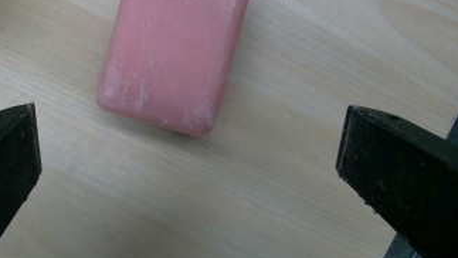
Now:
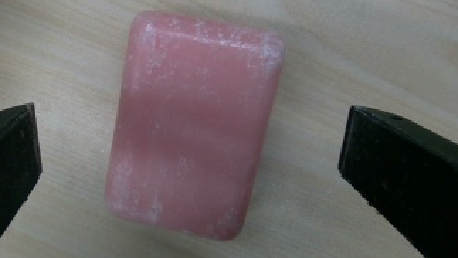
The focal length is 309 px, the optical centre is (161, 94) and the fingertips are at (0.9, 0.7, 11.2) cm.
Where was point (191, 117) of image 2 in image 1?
[178, 19]
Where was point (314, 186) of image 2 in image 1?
[273, 110]
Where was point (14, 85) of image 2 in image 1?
[23, 8]
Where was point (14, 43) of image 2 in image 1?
out of view
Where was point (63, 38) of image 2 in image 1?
out of view
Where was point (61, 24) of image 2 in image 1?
out of view
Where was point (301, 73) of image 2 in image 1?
[267, 13]
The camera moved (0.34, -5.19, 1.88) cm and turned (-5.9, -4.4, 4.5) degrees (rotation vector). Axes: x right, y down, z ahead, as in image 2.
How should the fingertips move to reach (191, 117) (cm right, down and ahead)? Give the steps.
In image 1: (178, 19)
Lens distortion: small
Corrected for the turn = (178, 19) rotated by (5.9, 4.4, -4.5) degrees = (195, -18)
Parallax in y = -18 − 117 = -135 px
Pixels from centre = -18 − 94 = -112 px
Depth = (focal length × move down − pixels from centre × move ahead) / parallax = (309 × (-5.19) − (-112) × 1.88) / (-135) = (-1603.71 − (-210.56)) / (-135) = -1393.15 / (-135) = 10.3 cm
Right of the camera = (x − centre x) × depth / focal length = (191 − 161) × 10.3 / 309 = 1.0 cm
Down from the camera = (y − centre y) × depth / focal length = (117 − 94) × 10.3 / 309 = 0.8 cm
Offset = (right, down, depth) − fingertips = (1.0, 0.8, 10.3) − (0.9, 0.7, 11.2) = (0.1, 0.1, -0.9) cm
Between the fingers? yes
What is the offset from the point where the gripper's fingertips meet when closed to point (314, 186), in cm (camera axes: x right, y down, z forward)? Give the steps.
In image 1: (273, 110)
Lens distortion: small
Corrected for the turn = (273, 110) rotated by (5.9, 4.4, -4.5) degrees = (301, 68)
Parallax in y = 68 − 186 = -118 px
Pixels from centre = 68 − 94 = -26 px
Depth = (focal length × move down − pixels from centre × move ahead) / parallax = (309 × (-5.19) − (-26) × 1.88) / (-118) = (-1603.71 − (-48.88)) / (-118) = -1554.83 / (-118) = 13.2 cm
Right of the camera = (x − centre x) × depth / focal length = (314 − 161) × 13.2 / 309 = 6.5 cm
Down from the camera = (y − centre y) × depth / focal length = (186 − 94) × 13.2 / 309 = 3.9 cm
Offset = (right, down, depth) − fingertips = (6.5, 3.9, 13.2) − (0.9, 0.7, 11.2) = (5.6, 3.2, 2.0) cm
Between the fingers? no
